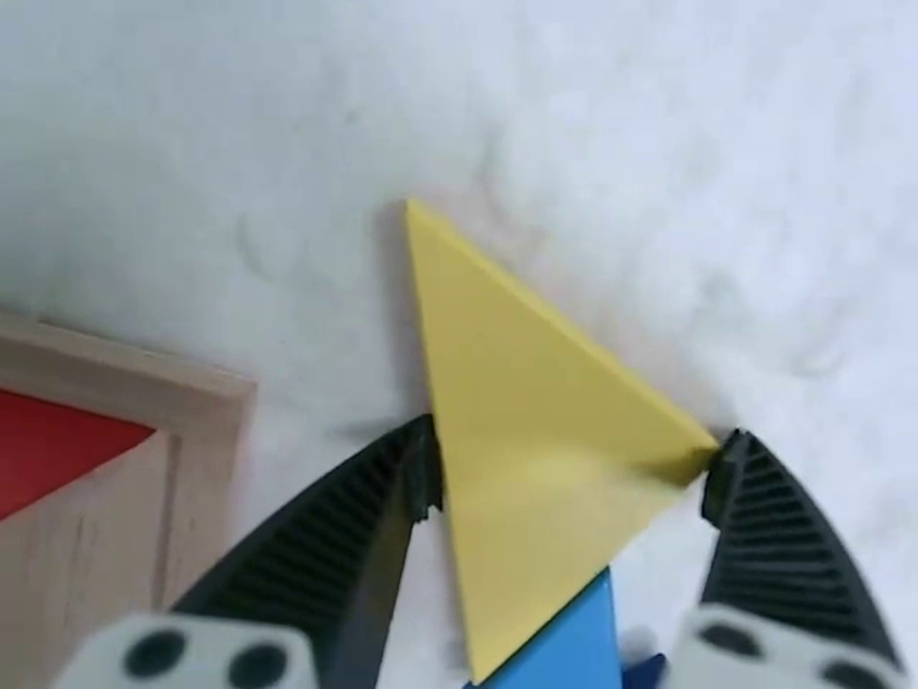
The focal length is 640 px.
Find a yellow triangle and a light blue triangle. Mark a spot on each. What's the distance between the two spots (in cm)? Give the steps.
Yellow triangle: pixel (565, 452), depth ≈ 11.7 cm
Light blue triangle: pixel (571, 653), depth ≈ 13.3 cm
Difference across the image ≈ 4.4 cm
Depth difference = 13.3 - 11.7 = 1.6 cm
Distance = √(difference across the image² + depth difference²) = √(4.4² + 1.6²) = 4.7 cm
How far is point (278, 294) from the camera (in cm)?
11.2
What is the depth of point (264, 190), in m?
0.106
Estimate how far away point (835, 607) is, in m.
0.081
